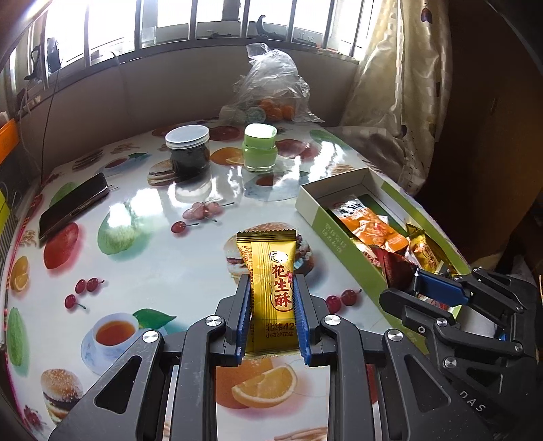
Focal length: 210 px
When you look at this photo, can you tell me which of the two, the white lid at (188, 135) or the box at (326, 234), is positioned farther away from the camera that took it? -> The white lid
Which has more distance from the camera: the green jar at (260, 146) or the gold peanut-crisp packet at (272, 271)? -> The green jar
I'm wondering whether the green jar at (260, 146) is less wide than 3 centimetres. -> No
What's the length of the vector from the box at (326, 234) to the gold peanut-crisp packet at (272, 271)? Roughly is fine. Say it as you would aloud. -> Thirteen centimetres
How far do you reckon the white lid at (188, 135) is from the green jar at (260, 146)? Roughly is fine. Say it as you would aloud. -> Eleven centimetres
